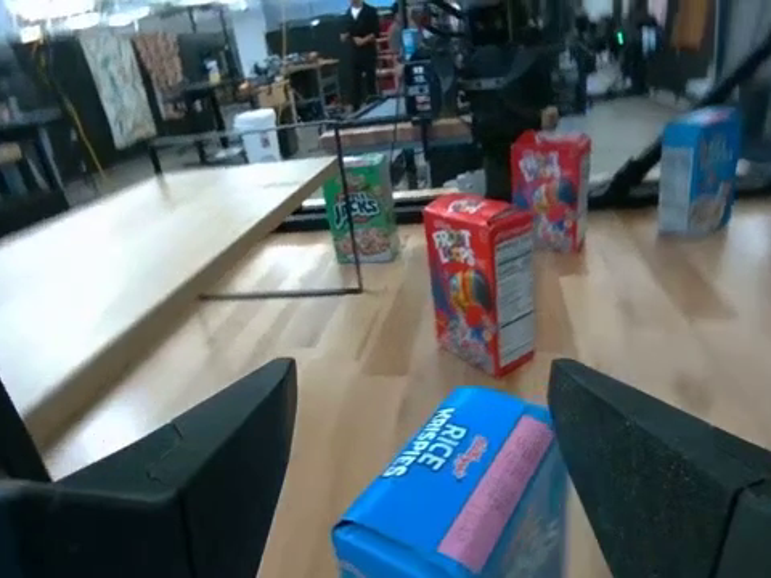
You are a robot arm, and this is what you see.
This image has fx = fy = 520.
How long does the blue box at (702, 134) measure from end to end?
a: 21.7 cm
b: 13.0 cm
b

How far should the jaws open to grab the blue box at (702, 134)?
a: 4.6 cm
b: 2.6 cm
c: 8.3 cm
c

How far back from the lens is the red cereal box at (548, 153)?
a: 54.9 cm
b: 113.1 cm
c: 232.7 cm
a

